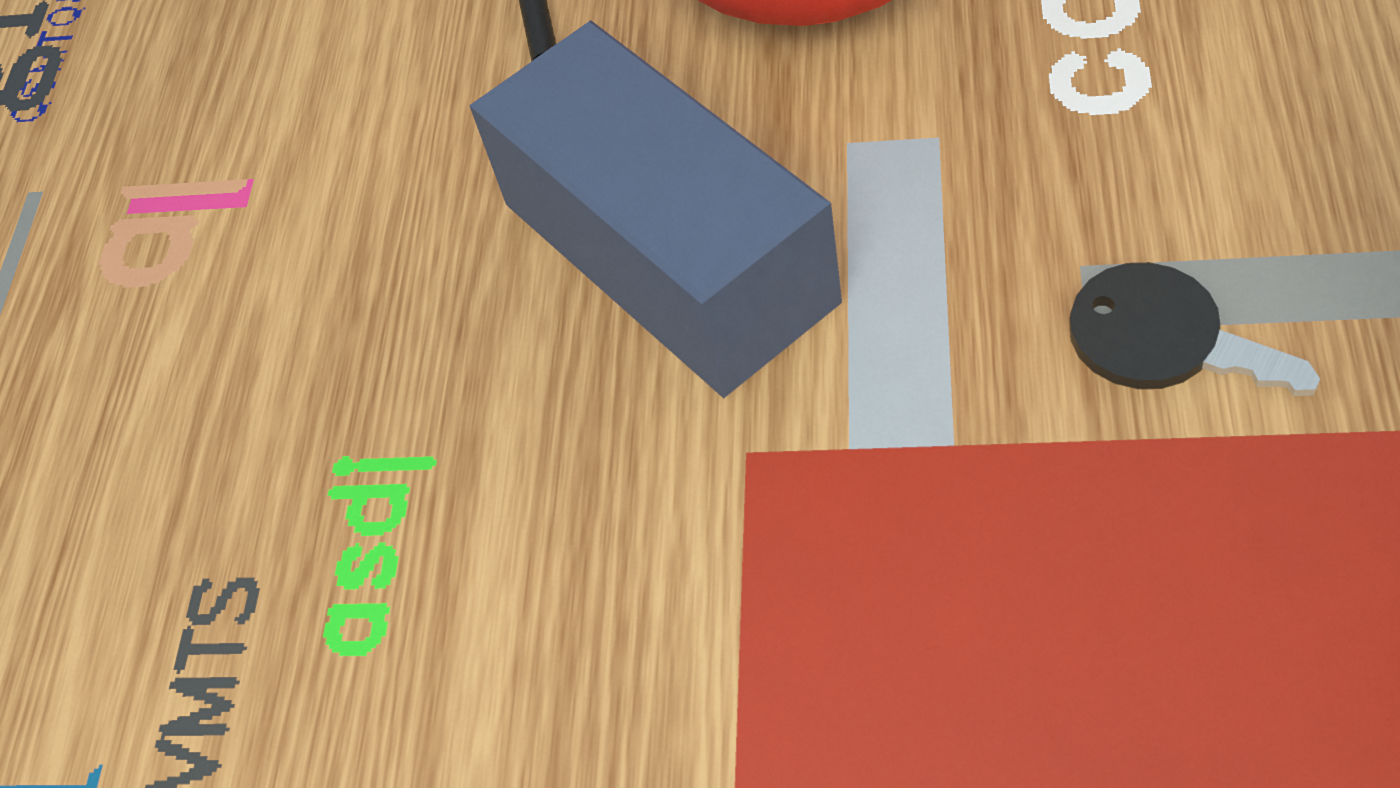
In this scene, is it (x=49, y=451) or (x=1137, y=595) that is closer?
(x=1137, y=595)

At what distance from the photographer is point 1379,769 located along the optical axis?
0.799 feet

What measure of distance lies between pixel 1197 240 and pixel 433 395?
0.148 meters

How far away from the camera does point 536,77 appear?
1.000 feet

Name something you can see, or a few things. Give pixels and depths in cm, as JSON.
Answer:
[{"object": "block", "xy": [662, 205], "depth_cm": 28.3}]

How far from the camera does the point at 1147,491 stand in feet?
0.901

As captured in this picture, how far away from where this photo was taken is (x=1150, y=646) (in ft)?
0.850

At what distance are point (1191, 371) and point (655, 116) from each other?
0.350 feet

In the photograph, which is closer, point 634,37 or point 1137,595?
point 1137,595

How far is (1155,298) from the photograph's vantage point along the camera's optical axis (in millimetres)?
292

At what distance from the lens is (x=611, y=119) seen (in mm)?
296

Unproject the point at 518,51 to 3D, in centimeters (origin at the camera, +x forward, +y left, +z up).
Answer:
(35.5, 4.0, 7.6)

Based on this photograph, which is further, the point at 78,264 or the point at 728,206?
the point at 78,264

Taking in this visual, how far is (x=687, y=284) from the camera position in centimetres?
27.3

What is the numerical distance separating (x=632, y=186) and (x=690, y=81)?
0.212 feet

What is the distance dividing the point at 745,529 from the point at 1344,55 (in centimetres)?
15.7

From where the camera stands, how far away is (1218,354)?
28.4cm

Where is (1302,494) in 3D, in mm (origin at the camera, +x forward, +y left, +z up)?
(270, -101, -17)
